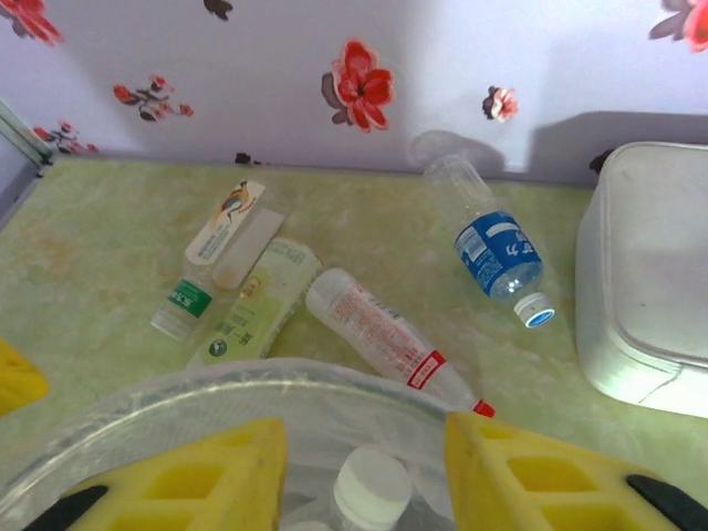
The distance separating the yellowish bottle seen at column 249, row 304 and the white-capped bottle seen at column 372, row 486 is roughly 11.0 inches.
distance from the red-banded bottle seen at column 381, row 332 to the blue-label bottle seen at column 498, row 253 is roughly 5.3 inches
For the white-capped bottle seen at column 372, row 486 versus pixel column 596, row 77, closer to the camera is the white-capped bottle seen at column 372, row 486.
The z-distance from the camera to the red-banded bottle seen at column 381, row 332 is 15.6 inches.
